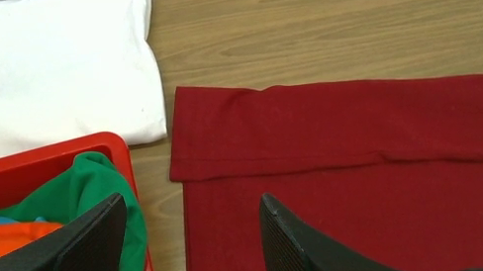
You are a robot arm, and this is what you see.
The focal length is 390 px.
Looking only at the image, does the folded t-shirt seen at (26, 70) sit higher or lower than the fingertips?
The folded t-shirt seen at (26, 70) is higher in the image.
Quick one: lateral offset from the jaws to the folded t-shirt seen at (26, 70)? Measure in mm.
Maybe 189 millimeters to the left.
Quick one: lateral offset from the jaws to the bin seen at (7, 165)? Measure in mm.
Maybe 157 millimeters to the left.
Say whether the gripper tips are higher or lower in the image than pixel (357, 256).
In the image, the gripper tips appear higher than pixel (357, 256).
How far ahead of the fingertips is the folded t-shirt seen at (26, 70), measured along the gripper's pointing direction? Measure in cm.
25.6 centimeters or so.
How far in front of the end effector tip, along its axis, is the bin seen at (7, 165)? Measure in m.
0.114 meters forward.
